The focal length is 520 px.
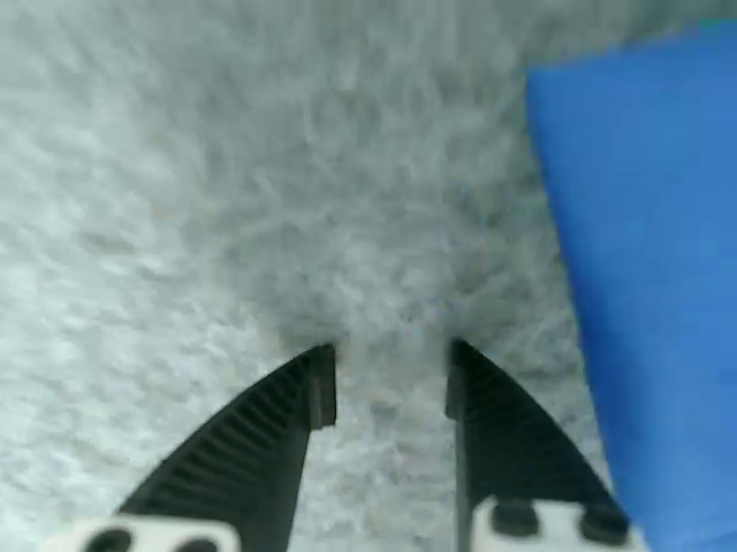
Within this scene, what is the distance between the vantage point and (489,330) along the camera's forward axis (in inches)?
5.10

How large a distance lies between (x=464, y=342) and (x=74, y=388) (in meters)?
0.103

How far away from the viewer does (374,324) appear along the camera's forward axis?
12.8 centimetres

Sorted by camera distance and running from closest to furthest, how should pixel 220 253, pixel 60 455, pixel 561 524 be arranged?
pixel 561 524, pixel 220 253, pixel 60 455

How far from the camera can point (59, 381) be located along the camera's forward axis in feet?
0.453

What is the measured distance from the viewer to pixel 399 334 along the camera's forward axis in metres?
0.129

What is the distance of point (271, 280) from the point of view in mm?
118

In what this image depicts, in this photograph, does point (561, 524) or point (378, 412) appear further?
point (378, 412)

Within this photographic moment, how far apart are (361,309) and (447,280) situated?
22 mm

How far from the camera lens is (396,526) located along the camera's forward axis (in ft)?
0.602

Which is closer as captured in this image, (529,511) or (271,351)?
(529,511)

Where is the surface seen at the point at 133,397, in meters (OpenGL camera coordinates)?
(-0.061, -0.034, -0.142)

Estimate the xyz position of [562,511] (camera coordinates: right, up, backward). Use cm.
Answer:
(3.0, -3.5, -7.8)

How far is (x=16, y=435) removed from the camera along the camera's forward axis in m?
0.153

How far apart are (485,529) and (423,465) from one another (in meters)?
0.089

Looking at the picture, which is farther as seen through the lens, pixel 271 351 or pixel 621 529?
pixel 271 351

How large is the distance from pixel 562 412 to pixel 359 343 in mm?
63

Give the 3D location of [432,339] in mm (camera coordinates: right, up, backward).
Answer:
(18, -17, -131)

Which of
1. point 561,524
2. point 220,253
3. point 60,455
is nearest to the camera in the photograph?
point 561,524

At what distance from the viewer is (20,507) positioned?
17.7cm

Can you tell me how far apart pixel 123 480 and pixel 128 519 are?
10.5 cm

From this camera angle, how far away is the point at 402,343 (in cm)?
13.1

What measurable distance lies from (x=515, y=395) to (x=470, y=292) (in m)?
0.026
